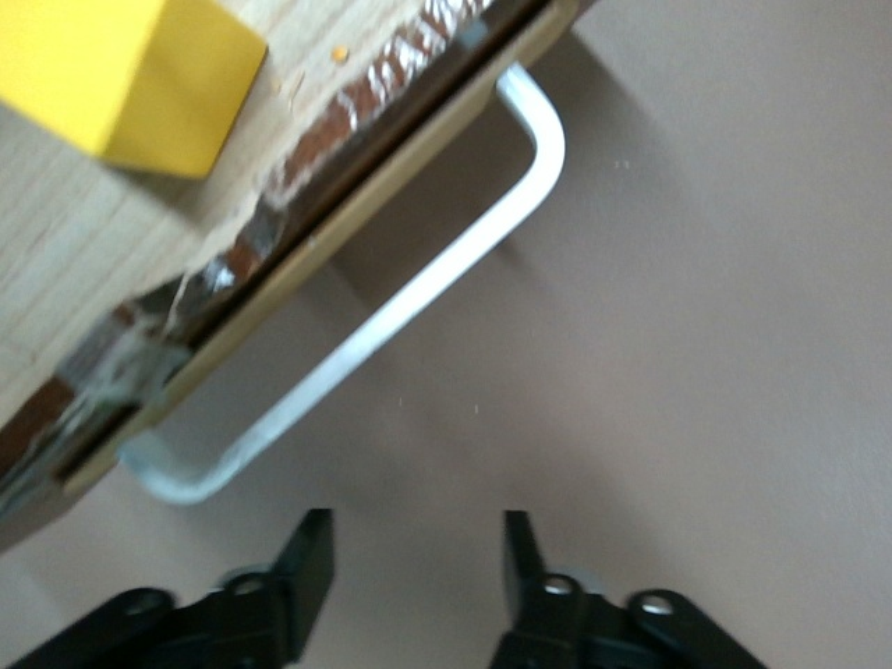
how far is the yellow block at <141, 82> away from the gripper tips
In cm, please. Around 14.5 cm, I'd say.
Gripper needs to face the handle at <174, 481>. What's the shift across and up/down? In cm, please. 7.6 cm left and 1.7 cm up, roughly.
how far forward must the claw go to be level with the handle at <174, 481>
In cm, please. 0.6 cm along the approach axis.
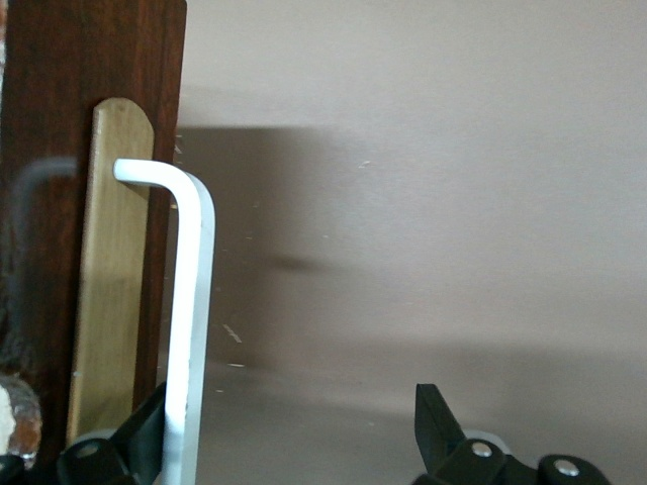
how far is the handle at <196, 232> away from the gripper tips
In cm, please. Around 8.3 cm, I'd say.
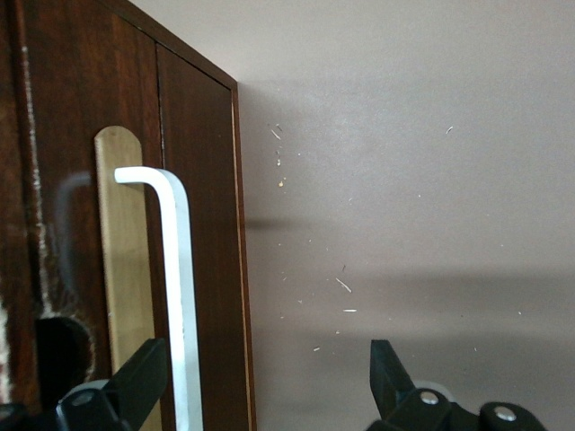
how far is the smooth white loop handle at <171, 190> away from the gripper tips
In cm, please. Around 8.7 cm, I'd say.
